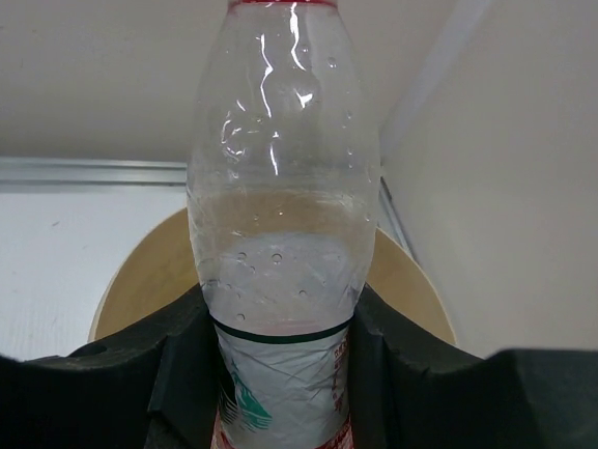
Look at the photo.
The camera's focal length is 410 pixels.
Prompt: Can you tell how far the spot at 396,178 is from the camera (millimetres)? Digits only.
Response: 701

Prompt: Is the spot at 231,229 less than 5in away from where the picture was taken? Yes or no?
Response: yes

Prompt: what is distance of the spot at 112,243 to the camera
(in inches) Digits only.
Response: 20.0

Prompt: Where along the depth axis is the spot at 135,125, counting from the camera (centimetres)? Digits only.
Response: 56.9

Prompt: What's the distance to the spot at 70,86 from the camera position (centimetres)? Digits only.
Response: 49.8

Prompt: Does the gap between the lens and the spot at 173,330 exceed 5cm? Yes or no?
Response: yes

